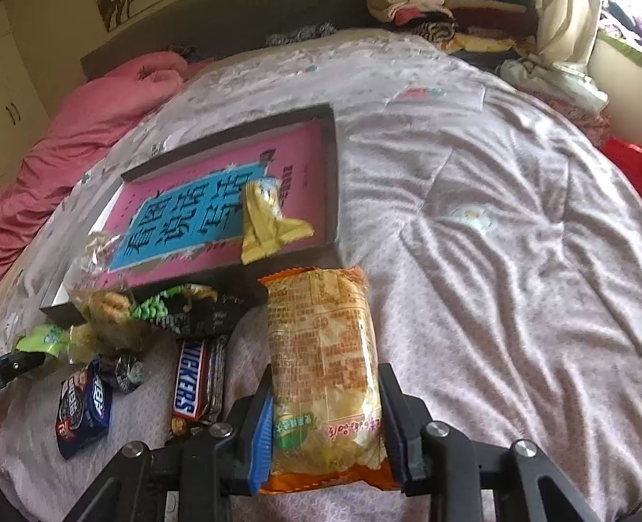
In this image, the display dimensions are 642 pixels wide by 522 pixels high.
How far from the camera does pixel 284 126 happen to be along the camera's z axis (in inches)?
12.46

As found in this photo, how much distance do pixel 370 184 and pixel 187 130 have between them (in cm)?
41.6

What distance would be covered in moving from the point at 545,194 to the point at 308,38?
1.64 m

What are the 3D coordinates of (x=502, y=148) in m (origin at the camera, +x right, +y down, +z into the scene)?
(0.176, -0.117, 0.243)

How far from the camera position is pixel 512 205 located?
19.8cm

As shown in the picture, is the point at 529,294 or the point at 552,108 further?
the point at 552,108

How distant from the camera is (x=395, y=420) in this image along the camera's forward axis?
0.255ft

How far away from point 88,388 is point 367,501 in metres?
0.19

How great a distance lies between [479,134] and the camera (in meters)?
0.26

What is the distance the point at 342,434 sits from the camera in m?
0.08

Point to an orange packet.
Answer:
[322,374]

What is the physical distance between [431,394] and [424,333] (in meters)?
0.03

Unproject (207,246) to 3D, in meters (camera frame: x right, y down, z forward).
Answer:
(-0.088, -0.012, 0.223)

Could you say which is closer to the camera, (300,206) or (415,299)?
(415,299)

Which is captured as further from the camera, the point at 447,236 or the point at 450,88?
the point at 450,88

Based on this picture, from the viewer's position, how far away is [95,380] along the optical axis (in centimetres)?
15.4

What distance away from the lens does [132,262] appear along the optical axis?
0.794 feet

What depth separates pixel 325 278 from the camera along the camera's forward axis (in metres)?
0.12
